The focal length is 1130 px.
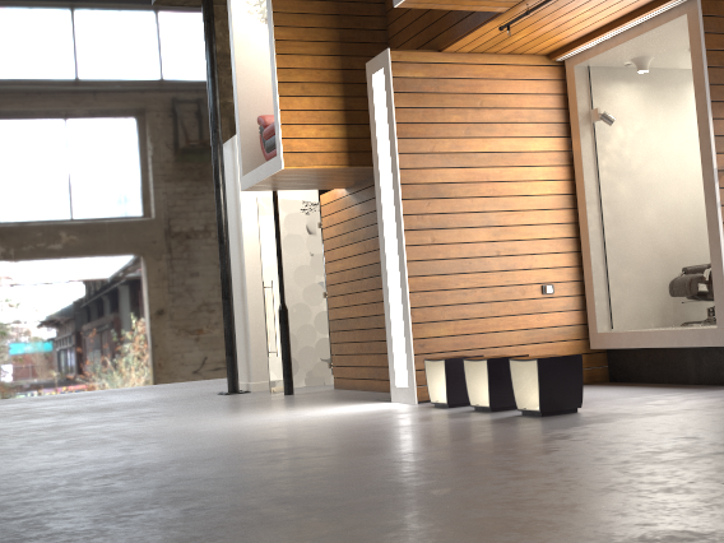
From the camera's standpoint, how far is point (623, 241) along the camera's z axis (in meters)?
10.3

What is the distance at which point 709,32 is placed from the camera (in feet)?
27.9

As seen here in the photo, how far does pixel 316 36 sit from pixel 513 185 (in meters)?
2.43

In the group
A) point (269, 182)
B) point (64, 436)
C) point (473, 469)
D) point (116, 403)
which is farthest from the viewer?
point (116, 403)

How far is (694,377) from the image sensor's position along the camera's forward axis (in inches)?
358

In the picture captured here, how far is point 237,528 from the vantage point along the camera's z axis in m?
4.15

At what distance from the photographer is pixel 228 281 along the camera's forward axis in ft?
46.4

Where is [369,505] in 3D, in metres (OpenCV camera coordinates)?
(0.03, 0.90, 4.40)

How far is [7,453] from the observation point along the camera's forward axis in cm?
828

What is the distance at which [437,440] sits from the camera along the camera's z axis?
21.5 feet

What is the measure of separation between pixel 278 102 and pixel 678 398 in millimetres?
4768

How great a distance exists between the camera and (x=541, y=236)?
10.2 m

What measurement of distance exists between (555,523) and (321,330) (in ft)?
34.9

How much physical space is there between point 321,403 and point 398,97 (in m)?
3.03

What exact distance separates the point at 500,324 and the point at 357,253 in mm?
2675

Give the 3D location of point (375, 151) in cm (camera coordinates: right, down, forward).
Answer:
(12, -109, 1020)

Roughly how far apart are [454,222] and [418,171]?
548 mm

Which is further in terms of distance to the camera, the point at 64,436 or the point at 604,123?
the point at 604,123

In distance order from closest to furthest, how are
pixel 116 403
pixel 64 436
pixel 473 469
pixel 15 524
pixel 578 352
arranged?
pixel 15 524
pixel 473 469
pixel 64 436
pixel 578 352
pixel 116 403

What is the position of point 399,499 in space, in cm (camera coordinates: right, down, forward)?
(15, 90, 449)

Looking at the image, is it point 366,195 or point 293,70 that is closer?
point 293,70

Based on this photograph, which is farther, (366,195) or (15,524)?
(366,195)

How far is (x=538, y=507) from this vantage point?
13.1ft
